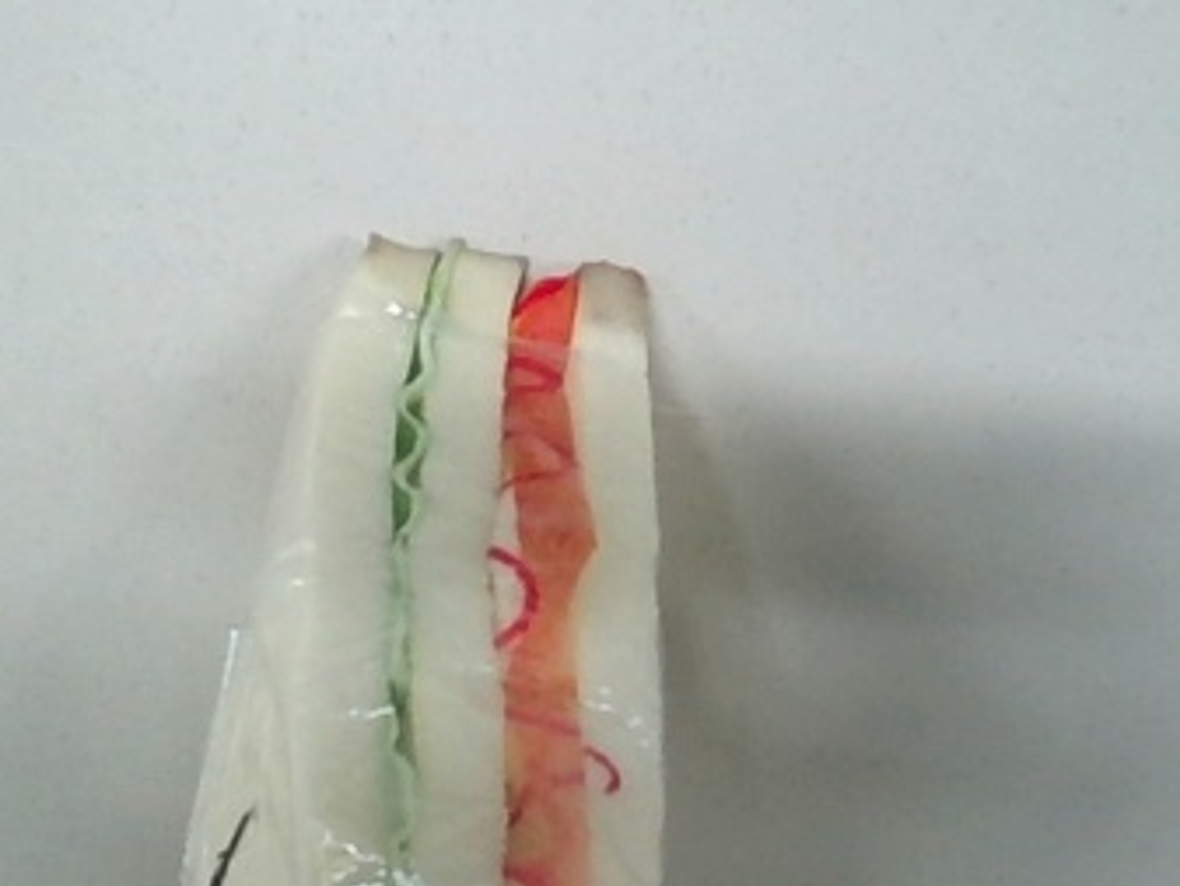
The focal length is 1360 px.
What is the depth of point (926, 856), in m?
0.245
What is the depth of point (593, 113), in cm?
20.7
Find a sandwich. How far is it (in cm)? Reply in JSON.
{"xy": [474, 688], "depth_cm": 16.6}
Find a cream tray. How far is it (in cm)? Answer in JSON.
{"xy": [1125, 302], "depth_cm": 21.3}
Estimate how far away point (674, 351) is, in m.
0.218
